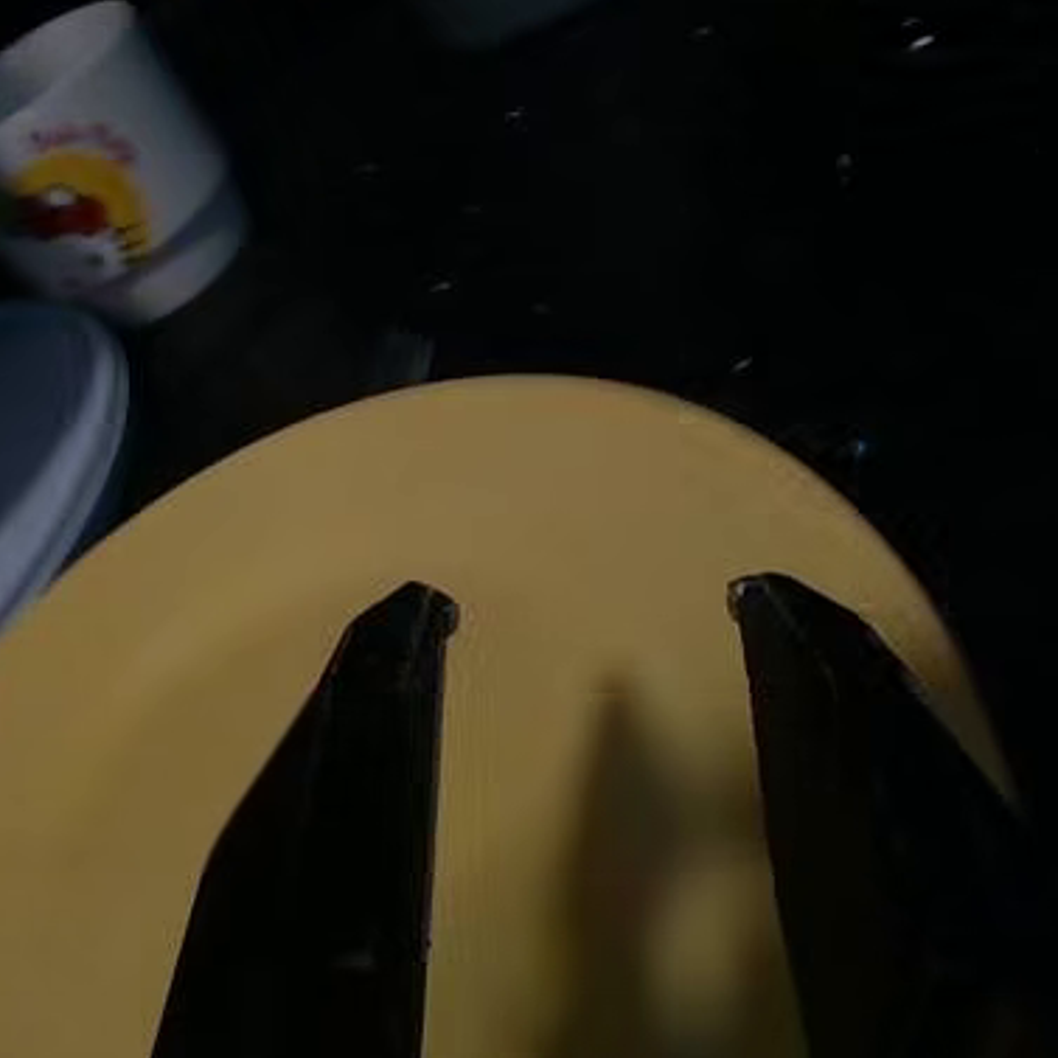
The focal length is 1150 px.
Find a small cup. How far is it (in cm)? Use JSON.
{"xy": [79, 161], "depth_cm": 34.2}
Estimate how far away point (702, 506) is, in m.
0.191
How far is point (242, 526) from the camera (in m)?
0.240
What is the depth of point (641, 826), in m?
0.166
